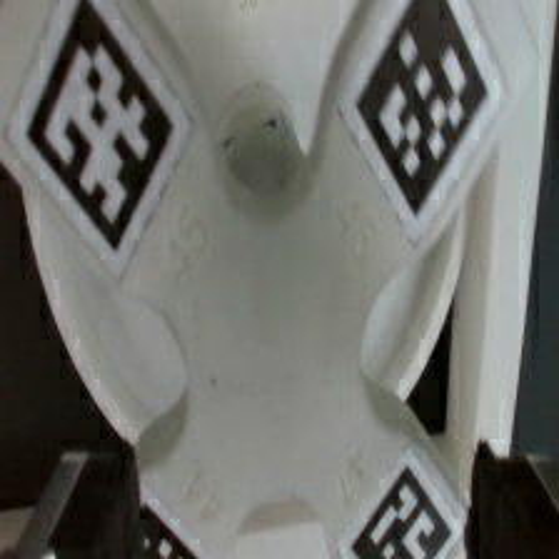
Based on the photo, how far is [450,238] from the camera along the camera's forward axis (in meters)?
0.197

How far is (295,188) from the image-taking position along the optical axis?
8.3 cm

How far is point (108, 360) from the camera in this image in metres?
0.198

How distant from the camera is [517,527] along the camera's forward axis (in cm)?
6.8

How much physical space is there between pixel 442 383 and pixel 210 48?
0.162 meters

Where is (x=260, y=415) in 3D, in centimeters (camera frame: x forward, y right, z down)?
(9.3, -0.5, 1.9)

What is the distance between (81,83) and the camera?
74 mm

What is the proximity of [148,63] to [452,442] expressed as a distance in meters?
0.210

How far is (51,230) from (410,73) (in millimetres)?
172

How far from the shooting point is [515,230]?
0.599 ft

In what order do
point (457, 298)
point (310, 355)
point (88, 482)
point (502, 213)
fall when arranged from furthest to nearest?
point (457, 298)
point (502, 213)
point (310, 355)
point (88, 482)

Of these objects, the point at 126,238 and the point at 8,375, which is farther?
the point at 8,375

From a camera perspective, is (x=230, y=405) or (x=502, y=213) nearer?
(x=230, y=405)

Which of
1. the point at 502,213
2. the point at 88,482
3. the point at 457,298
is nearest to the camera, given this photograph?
the point at 88,482

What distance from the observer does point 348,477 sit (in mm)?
100

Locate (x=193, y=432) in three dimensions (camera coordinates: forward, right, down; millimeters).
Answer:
(93, -21, 21)

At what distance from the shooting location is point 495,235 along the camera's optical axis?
18.5 cm

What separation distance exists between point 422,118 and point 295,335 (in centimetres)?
3.8

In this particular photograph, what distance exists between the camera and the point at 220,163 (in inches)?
3.24

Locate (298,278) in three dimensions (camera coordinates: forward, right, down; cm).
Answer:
(8.7, 0.3, 0.0)

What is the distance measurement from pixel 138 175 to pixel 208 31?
109mm

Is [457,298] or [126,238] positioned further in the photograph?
[457,298]
